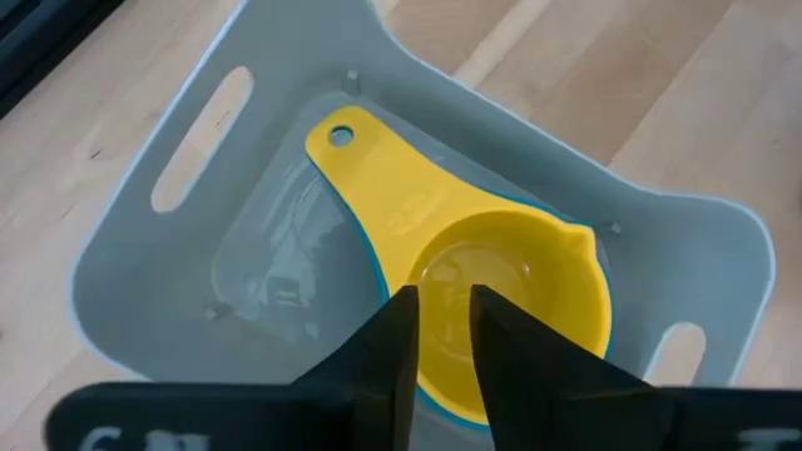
If a printed copy of the photo were rotated by 180 degrees once, where would the basket at x=152, y=271 be, left or right?
Options: right | left

right

Which side of centre would the basket at x=152, y=271 appear on in a copy of this photo wrongly mirrored left-to-right twice, right or left?
Options: right | left

left

